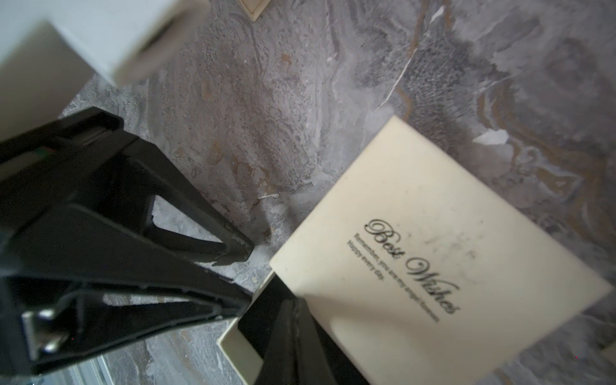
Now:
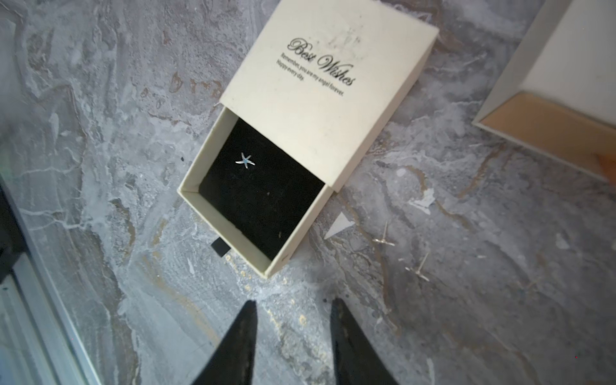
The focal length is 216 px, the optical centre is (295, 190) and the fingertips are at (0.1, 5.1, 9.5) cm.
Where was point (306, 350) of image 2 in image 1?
out of view
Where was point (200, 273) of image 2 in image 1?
[228, 372]
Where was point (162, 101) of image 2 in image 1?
[199, 170]
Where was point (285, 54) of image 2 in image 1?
[360, 236]
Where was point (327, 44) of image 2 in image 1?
[423, 243]
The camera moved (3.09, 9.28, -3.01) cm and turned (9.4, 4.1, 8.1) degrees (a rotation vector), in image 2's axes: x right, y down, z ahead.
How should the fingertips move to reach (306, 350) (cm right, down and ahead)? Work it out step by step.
Match in image 1: out of view, so can't triangulate
Depth ≈ 13.2 cm
Right of the camera ≈ 0.7 cm
Down from the camera ≈ 9.2 cm
Offset = (right, down, depth) - fingertips = (0.7, 9.2, 13.2) - (0.1, 5.1, 9.5) = (0.6, 4.1, 3.7) cm
Between the fingers? no
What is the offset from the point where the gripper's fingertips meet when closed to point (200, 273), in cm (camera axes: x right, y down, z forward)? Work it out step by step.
Match in image 1: (228, 372)
Lens distortion: small
Without the rotation = (228, 372) rotated by (-9.4, -4.1, -8.1) degrees = (232, 460)
Shift in y = 460 - 273 = 187 px
Pixels from centre = 460 - 190 = 270 px
Depth = (focal length × move down - pixels from centre × move ahead) / shift = (216 × 9.28 - 270 × (-3.01)) / 187 = (2004.48 - (-812.7)) / 187 = 2817.18 / 187 = 15.1 cm
Right of the camera ≈ -6.6 cm
Down from the camera ≈ 5.4 cm
Offset = (right, down, depth) - fingertips = (-6.6, 5.4, 15.1) - (0.1, 5.1, 9.5) = (-6.7, 0.3, 5.6) cm
Between the fingers? no
